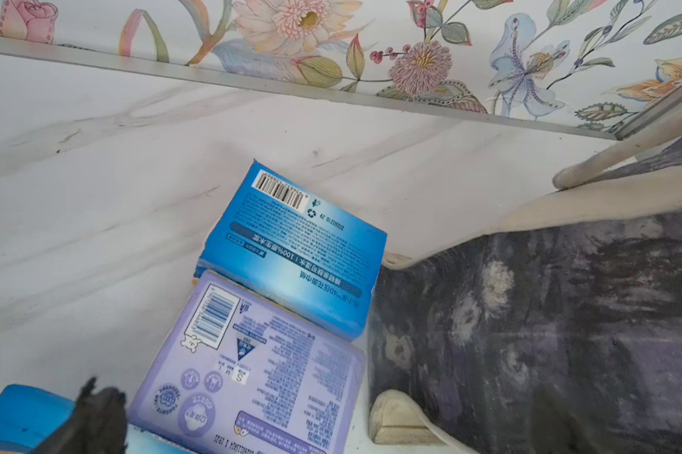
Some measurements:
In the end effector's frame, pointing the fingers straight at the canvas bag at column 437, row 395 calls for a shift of 3.2in to the right and 7.3in down.
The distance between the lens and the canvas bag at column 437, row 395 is 12.0in.
